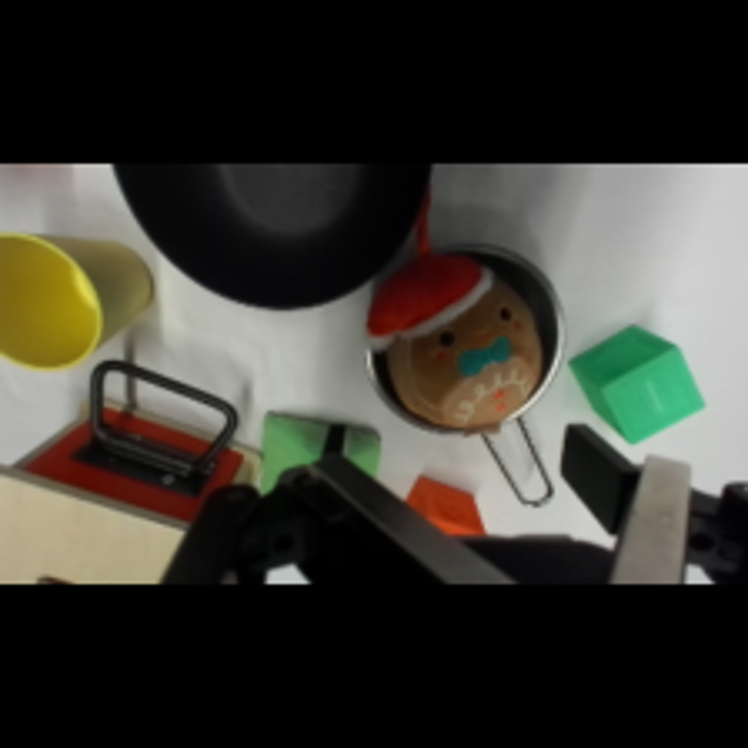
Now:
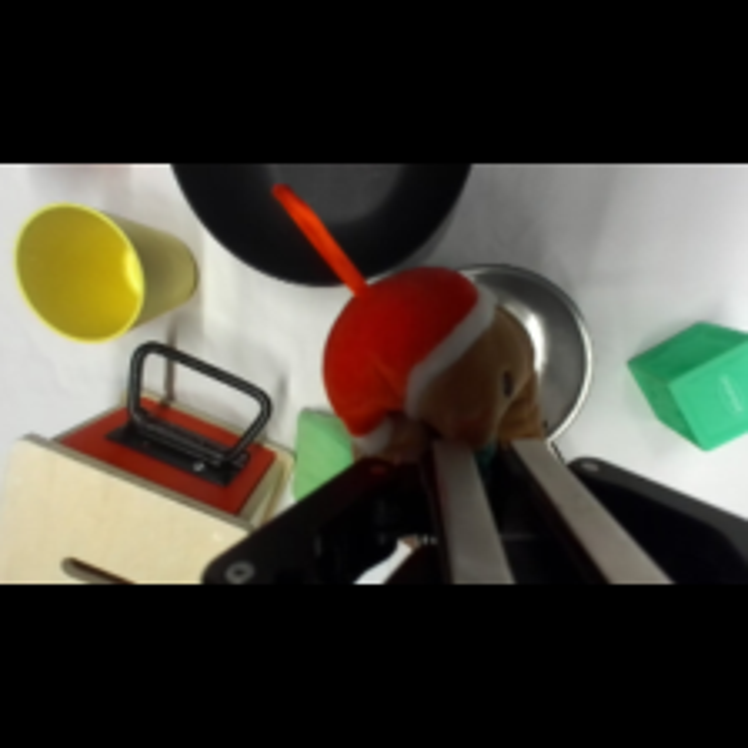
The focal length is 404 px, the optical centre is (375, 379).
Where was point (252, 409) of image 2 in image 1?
[218, 420]
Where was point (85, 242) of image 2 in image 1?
[28, 259]
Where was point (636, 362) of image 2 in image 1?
[576, 362]
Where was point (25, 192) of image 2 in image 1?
out of view
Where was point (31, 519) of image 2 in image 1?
[1, 543]
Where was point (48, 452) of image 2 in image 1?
[14, 481]
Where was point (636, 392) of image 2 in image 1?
[576, 389]
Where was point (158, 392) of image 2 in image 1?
[119, 400]
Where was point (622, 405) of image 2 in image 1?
[564, 401]
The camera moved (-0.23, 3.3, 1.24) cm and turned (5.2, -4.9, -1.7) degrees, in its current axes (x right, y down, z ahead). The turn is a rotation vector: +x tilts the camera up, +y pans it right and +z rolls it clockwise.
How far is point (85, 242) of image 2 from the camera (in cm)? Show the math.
Match in image 1: (28, 259)
Lens distortion: small
With the camera's turn undone = (28, 259) rotated by (-5.2, 4.9, 1.7) degrees = (94, 295)
Shift in y = 295 - 242 = 53 px
Pixels from centre = 295 - 379 = -84 px
Depth = (focal length × move down - pixels from centre × move ahead) / shift = (404 × 3.3 - (-84) × 1.24) / 53 = (1333.2 - (-104.16)) / 53 = 1437.36 / 53 = 27.1 cm
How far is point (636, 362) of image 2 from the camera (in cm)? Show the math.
Match in image 1: (576, 362)
Lens distortion: small
With the camera's turn undone = (576, 362) rotated by (-5.2, 4.9, 1.7) degrees = (621, 406)
Shift in y = 406 - 362 = 44 px
Pixels from centre = 406 - 379 = 27 px
Depth = (focal length × move down - pixels from centre × move ahead) / shift = (404 × 3.3 - 27 × 1.24) / 44 = (1333.2 - 33.48) / 44 = 1299.72 / 44 = 29.5 cm
